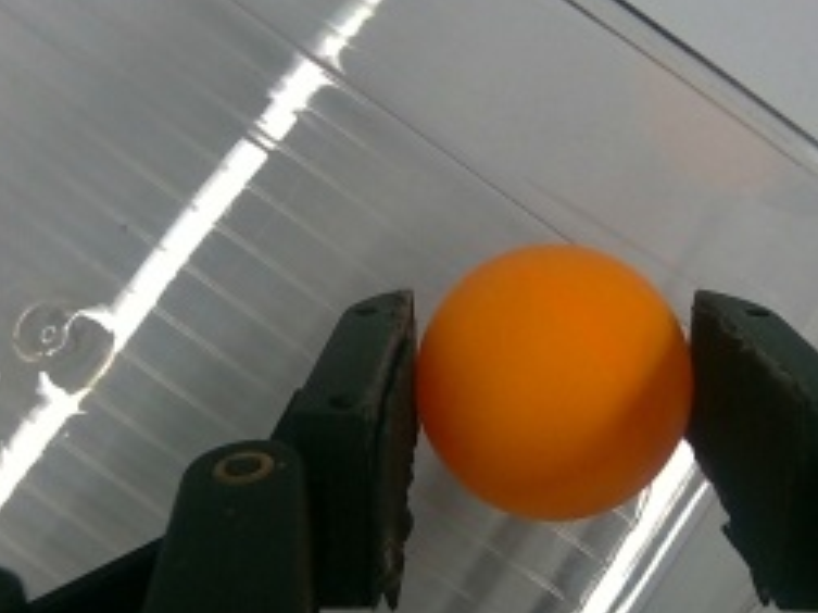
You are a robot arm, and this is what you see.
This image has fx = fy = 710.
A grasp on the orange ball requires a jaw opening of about 3.5 cm.
